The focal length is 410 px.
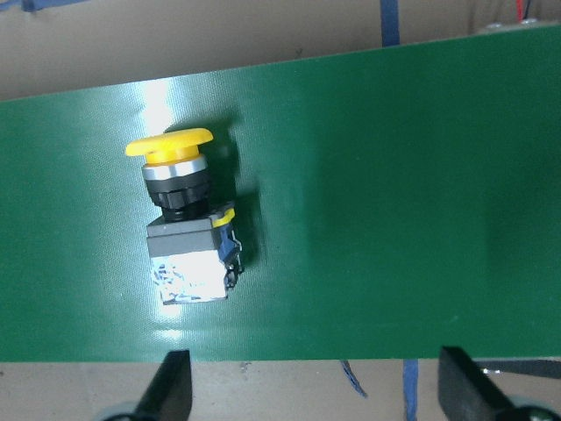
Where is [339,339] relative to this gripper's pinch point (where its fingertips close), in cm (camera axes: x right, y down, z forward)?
(1.8, 0.9, 5.0)

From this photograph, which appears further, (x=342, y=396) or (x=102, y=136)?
(x=342, y=396)

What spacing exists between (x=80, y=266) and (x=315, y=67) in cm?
16.5

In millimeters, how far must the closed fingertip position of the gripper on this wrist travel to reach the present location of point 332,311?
51

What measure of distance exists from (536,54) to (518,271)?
0.097 meters

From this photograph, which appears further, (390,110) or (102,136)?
(102,136)

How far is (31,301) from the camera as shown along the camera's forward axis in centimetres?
23.7

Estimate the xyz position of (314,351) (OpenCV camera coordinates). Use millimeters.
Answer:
(17, 74, 213)

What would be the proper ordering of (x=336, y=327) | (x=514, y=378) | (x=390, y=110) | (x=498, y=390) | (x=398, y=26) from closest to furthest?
1. (x=498, y=390)
2. (x=390, y=110)
3. (x=336, y=327)
4. (x=398, y=26)
5. (x=514, y=378)

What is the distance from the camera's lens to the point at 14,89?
0.288m

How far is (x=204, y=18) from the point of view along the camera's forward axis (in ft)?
0.848

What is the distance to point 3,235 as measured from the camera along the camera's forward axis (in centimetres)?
23.2

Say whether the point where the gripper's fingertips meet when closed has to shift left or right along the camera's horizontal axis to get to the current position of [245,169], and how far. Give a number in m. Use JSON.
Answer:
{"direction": "left", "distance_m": 0.030}

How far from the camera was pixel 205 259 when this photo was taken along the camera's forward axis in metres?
0.181

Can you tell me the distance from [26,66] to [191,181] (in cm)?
19.3

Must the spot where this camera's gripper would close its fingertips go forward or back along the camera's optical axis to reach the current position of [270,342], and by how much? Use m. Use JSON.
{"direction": "forward", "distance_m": 0.056}

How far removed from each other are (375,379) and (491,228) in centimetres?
15.3

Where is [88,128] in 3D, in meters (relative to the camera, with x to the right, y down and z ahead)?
(-0.100, -0.042, 0.211)

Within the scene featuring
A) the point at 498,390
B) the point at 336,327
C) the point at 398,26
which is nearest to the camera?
the point at 498,390

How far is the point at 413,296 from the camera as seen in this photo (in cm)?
20.1

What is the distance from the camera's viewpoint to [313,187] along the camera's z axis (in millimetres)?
199

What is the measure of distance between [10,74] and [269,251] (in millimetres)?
233

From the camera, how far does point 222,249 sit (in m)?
0.184

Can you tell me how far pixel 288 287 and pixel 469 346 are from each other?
93 millimetres

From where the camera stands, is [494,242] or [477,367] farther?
[494,242]

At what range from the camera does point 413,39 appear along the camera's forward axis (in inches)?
9.51

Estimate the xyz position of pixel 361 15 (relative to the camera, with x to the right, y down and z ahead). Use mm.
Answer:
(47, -117, 244)
